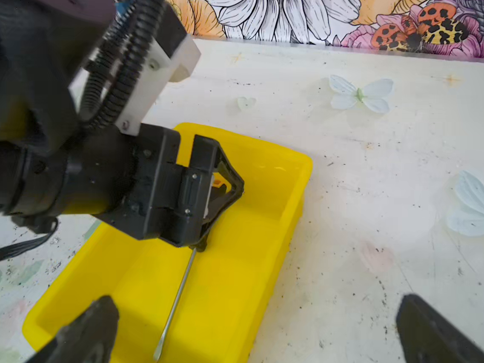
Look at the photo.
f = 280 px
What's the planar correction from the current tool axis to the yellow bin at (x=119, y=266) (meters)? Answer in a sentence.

Aligning the claw with the yellow bin at (x=119, y=266) in the end effector's frame takes 0.147 metres left and 0.160 metres down.

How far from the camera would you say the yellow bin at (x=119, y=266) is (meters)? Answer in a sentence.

Seen from the camera, the yellow bin lies at a depth of 0.308 metres.

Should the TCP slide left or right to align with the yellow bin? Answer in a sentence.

Aligning the TCP with the yellow bin requires a shift to the left.

